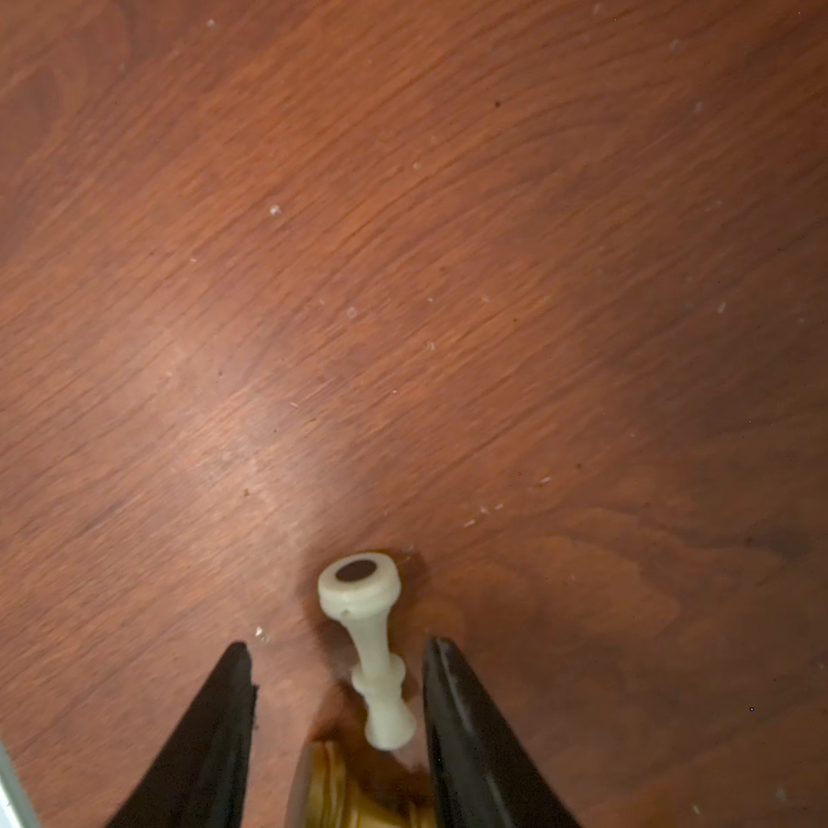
Please report the distance between the fingertips and the white pawn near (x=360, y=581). Give it in cm. No need to be exact. Just the number. 2
